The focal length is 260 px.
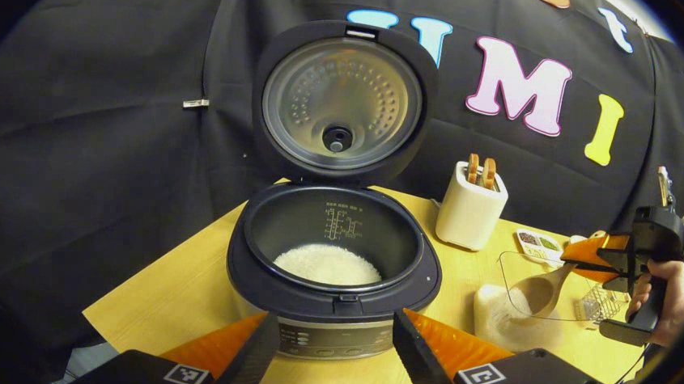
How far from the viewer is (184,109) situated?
73.3 centimetres

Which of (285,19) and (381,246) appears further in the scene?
(285,19)

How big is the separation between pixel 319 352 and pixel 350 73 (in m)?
0.348

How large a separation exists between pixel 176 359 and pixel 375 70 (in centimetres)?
33.5

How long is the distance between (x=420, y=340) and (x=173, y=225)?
3.155ft

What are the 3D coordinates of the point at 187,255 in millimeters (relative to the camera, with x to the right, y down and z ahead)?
(-268, 124, 378)

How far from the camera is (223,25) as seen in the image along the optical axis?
2.317ft

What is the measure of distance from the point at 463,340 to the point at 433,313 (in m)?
0.300

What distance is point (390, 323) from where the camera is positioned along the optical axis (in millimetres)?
187

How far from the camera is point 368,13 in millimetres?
638

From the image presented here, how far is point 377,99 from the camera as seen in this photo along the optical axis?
0.307 metres

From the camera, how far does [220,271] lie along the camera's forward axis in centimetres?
36.4

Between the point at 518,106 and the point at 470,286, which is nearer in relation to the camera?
the point at 470,286

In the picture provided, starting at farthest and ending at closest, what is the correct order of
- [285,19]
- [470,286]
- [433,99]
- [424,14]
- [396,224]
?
[285,19], [424,14], [470,286], [396,224], [433,99]

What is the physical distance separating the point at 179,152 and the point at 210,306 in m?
0.701

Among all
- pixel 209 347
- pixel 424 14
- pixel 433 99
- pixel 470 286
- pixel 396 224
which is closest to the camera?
pixel 209 347

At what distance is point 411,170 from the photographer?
790 millimetres

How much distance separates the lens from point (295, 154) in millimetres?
351

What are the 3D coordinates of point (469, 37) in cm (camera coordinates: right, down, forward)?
(38.9, -54.1, 58.4)

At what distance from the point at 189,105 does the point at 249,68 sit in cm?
26.0

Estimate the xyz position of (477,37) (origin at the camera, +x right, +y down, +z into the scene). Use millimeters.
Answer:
(417, -543, 574)

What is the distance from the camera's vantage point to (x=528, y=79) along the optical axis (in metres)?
0.570

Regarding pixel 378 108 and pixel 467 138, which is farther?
pixel 467 138
